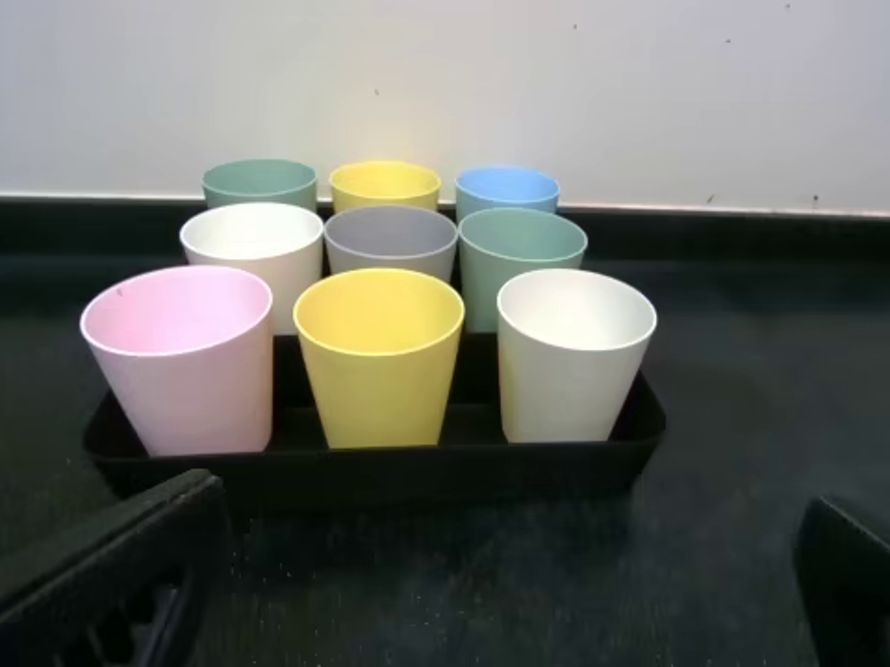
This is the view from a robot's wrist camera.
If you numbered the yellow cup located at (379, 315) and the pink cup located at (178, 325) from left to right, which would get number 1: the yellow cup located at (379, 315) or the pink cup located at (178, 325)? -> The pink cup
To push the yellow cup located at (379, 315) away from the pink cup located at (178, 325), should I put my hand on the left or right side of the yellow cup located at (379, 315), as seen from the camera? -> Left
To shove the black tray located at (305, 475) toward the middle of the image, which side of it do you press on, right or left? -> Left
